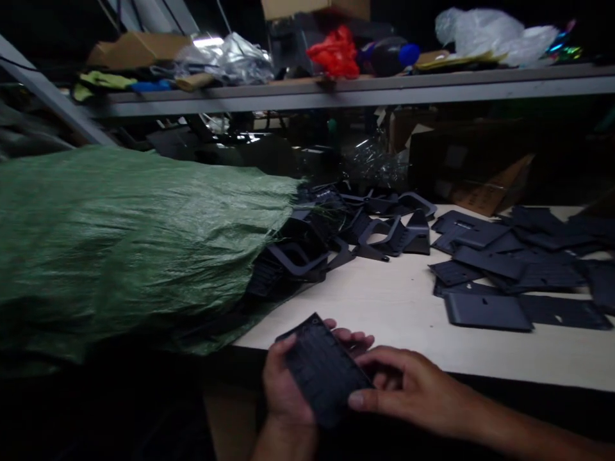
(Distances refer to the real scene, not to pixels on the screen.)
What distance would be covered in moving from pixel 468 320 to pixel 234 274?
16.74 inches

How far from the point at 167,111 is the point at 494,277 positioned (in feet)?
2.73

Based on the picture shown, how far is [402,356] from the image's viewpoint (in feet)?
0.77

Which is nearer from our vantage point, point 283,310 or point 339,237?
point 283,310

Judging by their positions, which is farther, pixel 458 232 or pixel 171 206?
pixel 458 232

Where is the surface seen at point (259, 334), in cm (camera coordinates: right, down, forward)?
(-8.2, 25.0, 39.7)

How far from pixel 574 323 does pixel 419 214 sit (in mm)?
418

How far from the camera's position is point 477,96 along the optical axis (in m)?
0.29

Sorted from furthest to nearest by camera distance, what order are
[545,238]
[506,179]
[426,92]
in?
[506,179], [545,238], [426,92]

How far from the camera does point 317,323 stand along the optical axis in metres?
0.29

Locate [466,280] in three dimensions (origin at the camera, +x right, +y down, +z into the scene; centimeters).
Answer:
(35.2, 14.8, 38.5)

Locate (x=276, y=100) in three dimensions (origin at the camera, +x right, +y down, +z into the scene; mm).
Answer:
(-55, -335, 422)

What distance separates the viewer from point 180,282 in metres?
0.35

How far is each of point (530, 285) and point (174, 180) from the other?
738 millimetres

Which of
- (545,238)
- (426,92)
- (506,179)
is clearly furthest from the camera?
(506,179)

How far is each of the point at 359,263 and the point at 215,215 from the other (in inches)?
13.31

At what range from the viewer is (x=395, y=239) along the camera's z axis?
1.649 feet

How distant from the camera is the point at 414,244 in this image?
459mm

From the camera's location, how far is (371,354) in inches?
10.03

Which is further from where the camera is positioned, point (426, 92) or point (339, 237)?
point (339, 237)

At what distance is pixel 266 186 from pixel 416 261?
41.3 centimetres

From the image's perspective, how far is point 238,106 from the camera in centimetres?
45.5

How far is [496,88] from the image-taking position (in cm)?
27.7
